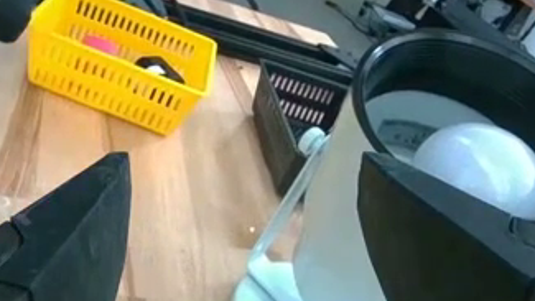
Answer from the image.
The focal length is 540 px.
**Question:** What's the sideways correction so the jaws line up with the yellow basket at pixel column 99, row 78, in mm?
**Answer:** left by 94

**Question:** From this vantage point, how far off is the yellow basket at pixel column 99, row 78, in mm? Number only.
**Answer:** 420

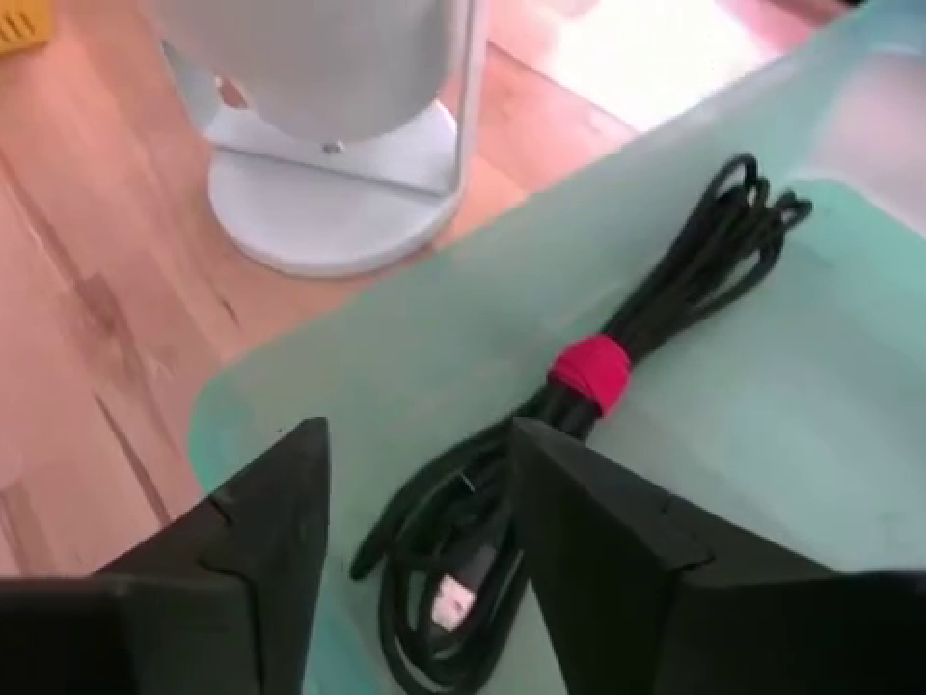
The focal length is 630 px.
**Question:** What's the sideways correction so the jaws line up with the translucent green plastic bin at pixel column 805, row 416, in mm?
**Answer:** right by 122

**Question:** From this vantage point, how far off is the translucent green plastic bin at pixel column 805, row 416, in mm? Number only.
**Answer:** 190

